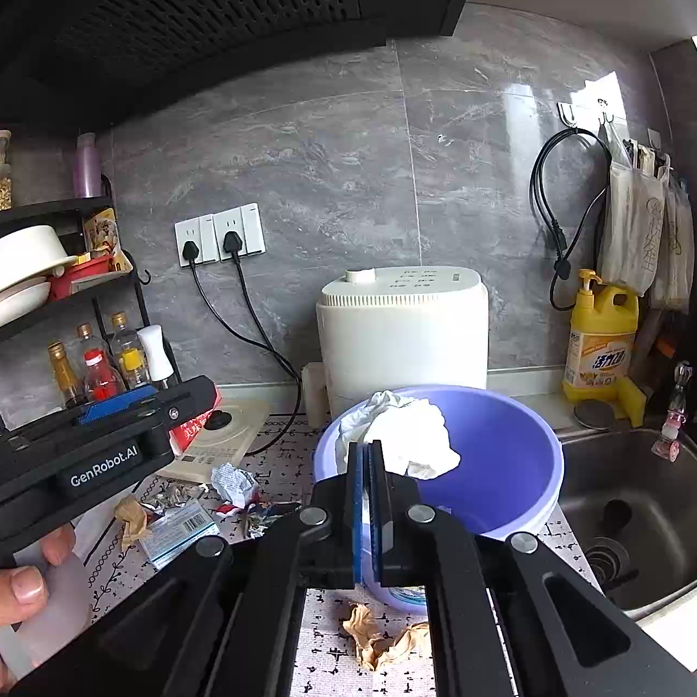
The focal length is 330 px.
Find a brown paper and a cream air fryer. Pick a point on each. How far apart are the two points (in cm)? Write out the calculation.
Brown paper: pixel (130, 512), depth ≈ 31.6 cm
Cream air fryer: pixel (392, 328), depth ≈ 32.8 cm
Offset across the image ≈ 39.2 cm
Depth offset = 32.8 - 31.6 = 1.2 cm
Straight-line distance = √(offset across the image² + depth offset²) = √(39.2² + 1.2²) = 39.2 cm
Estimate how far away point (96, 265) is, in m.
0.429
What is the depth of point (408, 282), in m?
0.377
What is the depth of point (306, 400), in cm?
51.4
